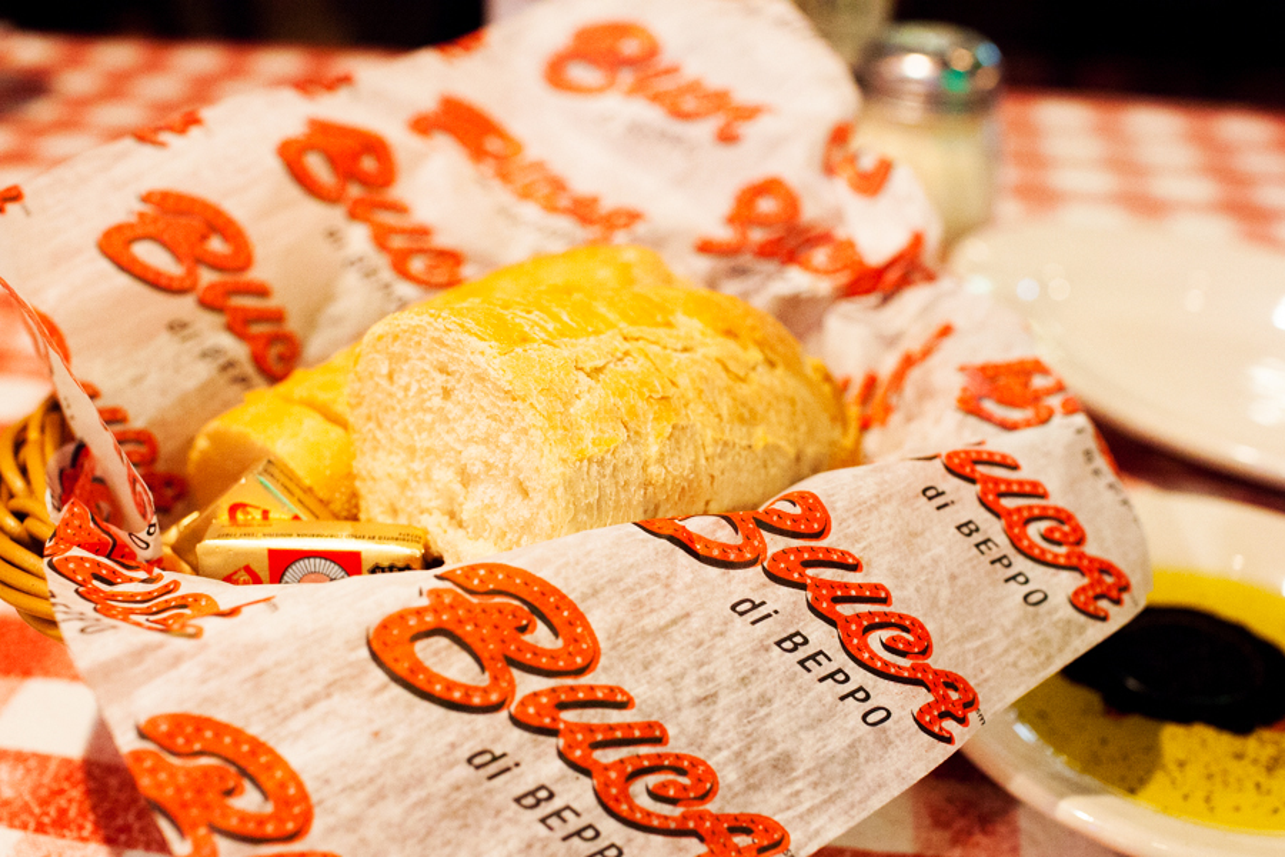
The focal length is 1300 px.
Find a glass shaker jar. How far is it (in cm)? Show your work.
Location: (937, 113)
Endpoints: (908, 22), (971, 227)
Apparent size = √((971 − 908)² + (227 − 22)²) = 214 px
Real size ≈ 9.4 cm
Depth = focal length × real size / apparent size = 1300 × 9.4 / 214 = 57.1 cm
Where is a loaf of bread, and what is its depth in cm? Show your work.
Location: (580, 406)
Endpoints: (353, 419), (833, 389)
Apparent size = √((833 − 353)² + (419 − 389)²) = 481 px
Real size ≈ 13.4 cm
Depth = focal length × real size / apparent size = 1300 × 13.4 / 481 = 36.2 cm
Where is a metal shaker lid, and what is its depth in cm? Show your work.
Location: (933, 67)
Endpoints: (861, 62), (1000, 72)
Apparent size = √((1000 − 861)² + (72 − 62)²) = 139 px
Real size ≈ 5.9 cm
Depth = focal length × real size / apparent size = 1300 × 5.9 / 139 = 55.2 cm
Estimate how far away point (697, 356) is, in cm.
37.7
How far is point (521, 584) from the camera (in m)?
0.294
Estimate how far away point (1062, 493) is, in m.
0.364
